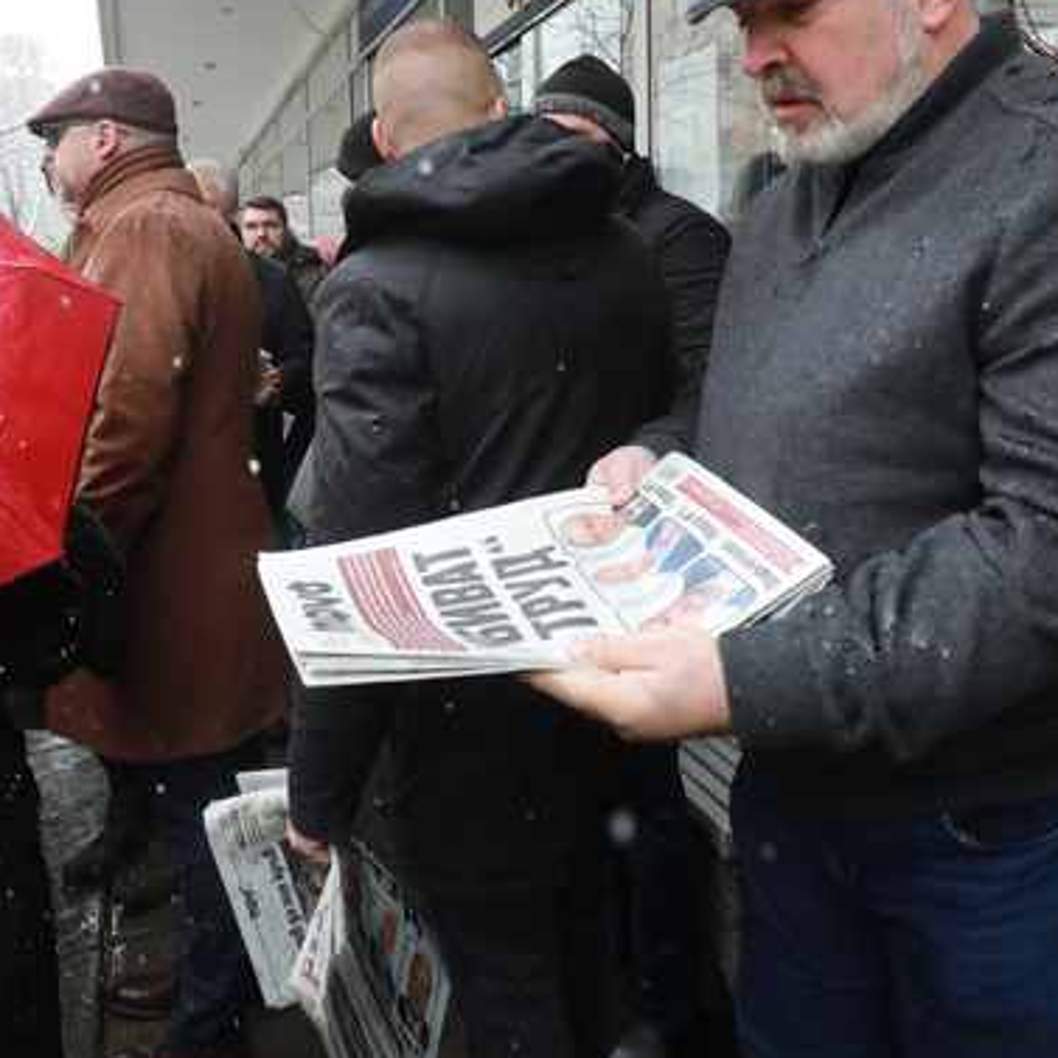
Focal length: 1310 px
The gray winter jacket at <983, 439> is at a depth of 102.1 centimetres.
